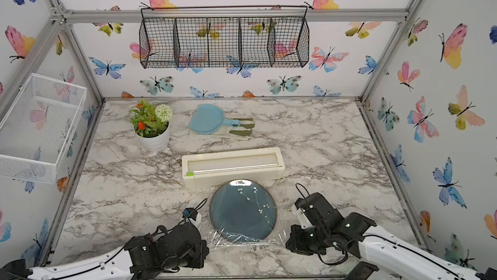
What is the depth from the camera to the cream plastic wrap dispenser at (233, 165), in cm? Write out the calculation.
Real size ≈ 34.3 cm
Opposite edges: (182, 170), (284, 160)
Size in pixels = √((284 - 182)² + (170 - 160)²) = 102 px
Focal length ≈ 280 px
Distance = focal length × real size / size in pixels = 280 × 34.3 / 102 = 94.2 cm
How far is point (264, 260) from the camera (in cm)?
82.0
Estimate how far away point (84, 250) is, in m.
0.839
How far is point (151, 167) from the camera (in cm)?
101.7
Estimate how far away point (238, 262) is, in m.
0.817
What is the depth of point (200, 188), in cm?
96.0
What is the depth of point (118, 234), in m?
0.866
